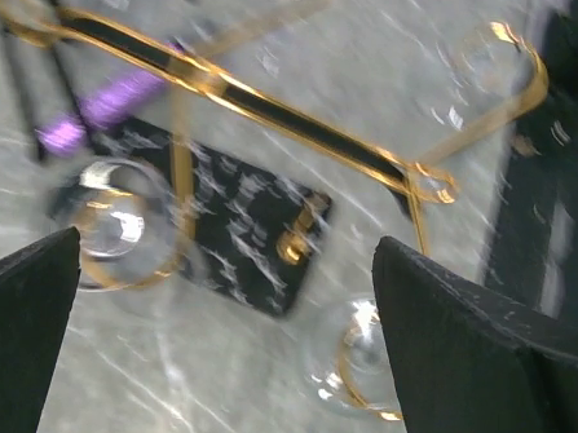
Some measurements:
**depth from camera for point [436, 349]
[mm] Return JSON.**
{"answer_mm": 104}

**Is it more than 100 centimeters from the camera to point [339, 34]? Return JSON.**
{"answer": false}

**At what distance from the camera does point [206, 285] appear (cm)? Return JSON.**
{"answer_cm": 50.2}

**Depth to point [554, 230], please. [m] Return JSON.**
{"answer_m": 0.562}

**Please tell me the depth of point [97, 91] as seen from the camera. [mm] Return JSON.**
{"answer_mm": 548}

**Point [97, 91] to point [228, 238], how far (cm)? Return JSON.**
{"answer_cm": 22.6}

